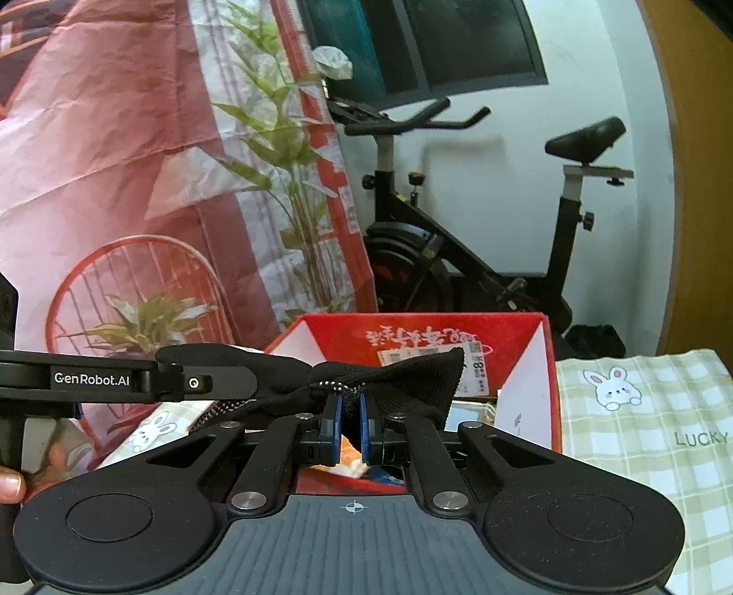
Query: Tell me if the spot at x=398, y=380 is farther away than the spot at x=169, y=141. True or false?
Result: False
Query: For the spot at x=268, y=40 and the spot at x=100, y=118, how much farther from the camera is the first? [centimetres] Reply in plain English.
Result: 24.7 cm farther.
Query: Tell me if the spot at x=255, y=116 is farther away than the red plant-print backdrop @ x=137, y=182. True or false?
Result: True
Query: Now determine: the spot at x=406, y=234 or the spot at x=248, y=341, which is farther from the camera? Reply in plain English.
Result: It's the spot at x=406, y=234.
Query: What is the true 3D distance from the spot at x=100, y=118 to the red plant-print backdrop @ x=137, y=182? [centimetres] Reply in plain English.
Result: Roughly 16.5 cm in a straight line.
